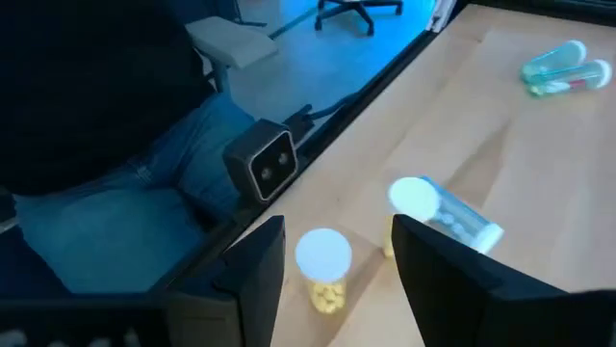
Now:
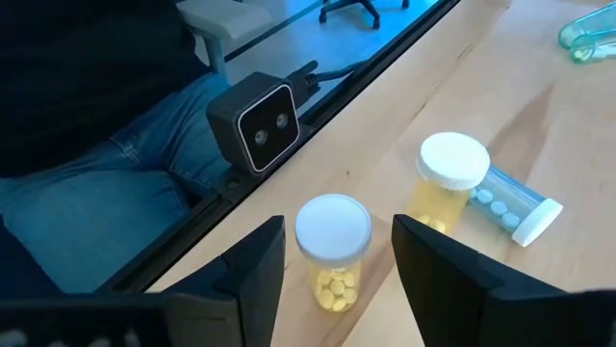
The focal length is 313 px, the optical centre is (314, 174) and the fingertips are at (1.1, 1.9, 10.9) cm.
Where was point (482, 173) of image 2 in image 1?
[433, 211]
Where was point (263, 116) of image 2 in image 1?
[268, 156]
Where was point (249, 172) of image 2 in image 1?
[257, 200]
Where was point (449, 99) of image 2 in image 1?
[423, 131]
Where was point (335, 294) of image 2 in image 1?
[327, 300]
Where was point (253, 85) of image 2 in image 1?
[261, 132]
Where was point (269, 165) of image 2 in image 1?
[273, 194]
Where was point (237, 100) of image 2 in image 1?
[248, 146]
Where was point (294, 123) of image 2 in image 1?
[292, 159]
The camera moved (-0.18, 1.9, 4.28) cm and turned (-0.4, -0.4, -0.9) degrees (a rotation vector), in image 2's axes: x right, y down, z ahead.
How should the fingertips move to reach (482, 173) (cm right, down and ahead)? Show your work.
In image 1: (433, 211)
Lens distortion: small
With the camera's turn undone = (433, 211) rotated by (0.4, 0.4, 0.9) degrees = (435, 211)
Parallax in x = 435 - 482 = -47 px
Pixels from centre = 435 - 314 = 121 px
Depth = (focal length * move right - pixels from centre * move ahead) / parallax = (313 * (-0.18) - 121 * 4.28) / (-47) = (-56.34 - 517.88) / (-47) = -574.22 / (-47) = 12.2 cm
Right of the camera = (x - centre x) * depth / focal length = (482 - 314) * 12.2 / 313 = 6.5 cm
Down from the camera = (y - centre y) * depth / focal length = (173 - 174) * 12.2 / 313 = 0.0 cm
Offset = (right, down, depth) - fingertips = (6.5, 0.0, 12.2) - (1.1, 1.9, 10.9) = (5.4, -1.9, 1.3) cm
Between the fingers? no
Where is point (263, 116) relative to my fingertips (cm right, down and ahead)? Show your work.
In image 1: (268, 156)
Lens distortion: small
With the camera's turn undone = (268, 156) rotated by (0.4, 0.4, 0.9) degrees = (271, 153)
Parallax in y = 153 - 116 = 37 px
Pixels from centre = 153 - 174 = -21 px
Depth = (focal length * move down - pixels from centre * move ahead) / parallax = (313 * 1.9 - (-21) * 4.28) / 37 = (594.7 - (-89.88)) / 37 = 684.58 / 37 = 18.5 cm
Right of the camera = (x - centre x) * depth / focal length = (263 - 314) * 18.5 / 313 = -3.0 cm
Down from the camera = (y - centre y) * depth / focal length = (116 - 174) * 18.5 / 313 = -3.4 cm
Offset = (right, down, depth) - fingertips = (-3.0, -3.4, 18.5) - (1.1, 1.9, 10.9) = (-4.1, -5.3, 7.6) cm
Between the fingers? no
